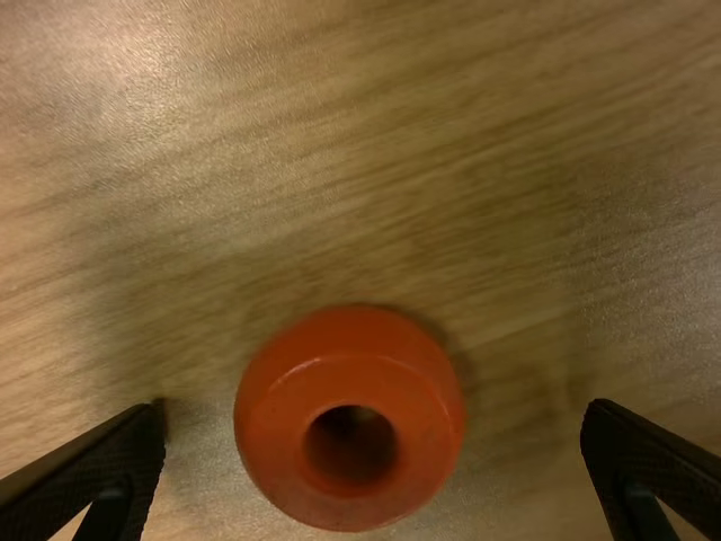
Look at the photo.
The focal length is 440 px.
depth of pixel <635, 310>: 9.4 centimeters
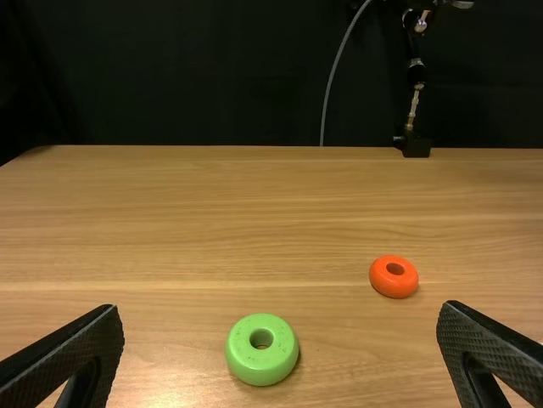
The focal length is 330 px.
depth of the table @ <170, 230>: 38.0 centimeters
